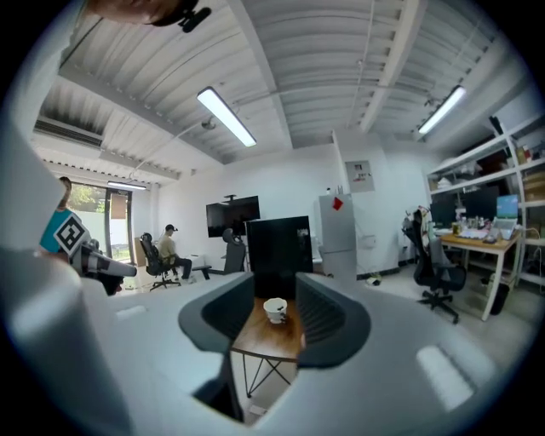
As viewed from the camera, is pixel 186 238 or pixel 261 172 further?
pixel 186 238

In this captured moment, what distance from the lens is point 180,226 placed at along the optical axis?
319.4 cm

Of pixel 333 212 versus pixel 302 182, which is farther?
pixel 302 182

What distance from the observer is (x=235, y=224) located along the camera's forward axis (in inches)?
90.04

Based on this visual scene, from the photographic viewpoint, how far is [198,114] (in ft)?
4.890

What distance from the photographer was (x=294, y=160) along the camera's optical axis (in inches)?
96.58

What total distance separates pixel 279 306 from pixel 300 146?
8.845 ft

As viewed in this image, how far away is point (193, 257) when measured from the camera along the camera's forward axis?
274.8cm

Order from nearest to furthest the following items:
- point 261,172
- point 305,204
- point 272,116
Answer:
point 272,116
point 305,204
point 261,172

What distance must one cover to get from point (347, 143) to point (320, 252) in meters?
2.015

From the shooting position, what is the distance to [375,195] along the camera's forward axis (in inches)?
73.30

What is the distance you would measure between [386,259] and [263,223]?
2380mm

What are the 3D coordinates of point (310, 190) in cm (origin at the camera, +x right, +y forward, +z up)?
(67.1, 232.7, 43.1)

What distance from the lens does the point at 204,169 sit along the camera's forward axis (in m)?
3.074

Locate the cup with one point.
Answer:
(274, 310)

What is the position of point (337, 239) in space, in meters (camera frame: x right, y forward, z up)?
(0.896, 1.691, -0.376)

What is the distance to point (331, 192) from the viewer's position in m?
2.217

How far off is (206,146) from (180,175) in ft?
6.056
